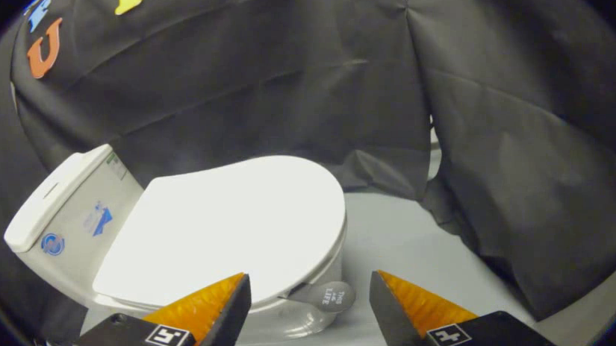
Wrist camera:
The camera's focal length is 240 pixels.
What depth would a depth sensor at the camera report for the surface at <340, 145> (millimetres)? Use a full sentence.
The distance between the camera and the surface at <340, 145> comes out to 1070 mm.
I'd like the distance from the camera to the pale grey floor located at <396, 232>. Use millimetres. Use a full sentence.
The scene depth at the pale grey floor located at <396, 232> is 827 mm.
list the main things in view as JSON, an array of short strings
["white toilet", "black sheeting", "grey floor", "orange and black gripper fingers", "coloured letters", "blue stickers", "dark grey rounded object with white text"]
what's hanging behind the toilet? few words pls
black cloth or sheeting
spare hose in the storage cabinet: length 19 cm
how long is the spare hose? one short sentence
The spare hose is 19 cm long.
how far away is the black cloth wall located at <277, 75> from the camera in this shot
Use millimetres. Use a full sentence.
The camera sees the black cloth wall located at <277, 75> at a depth of 860 mm.
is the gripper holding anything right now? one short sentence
No, the fingers are open with nothing gripped between them.
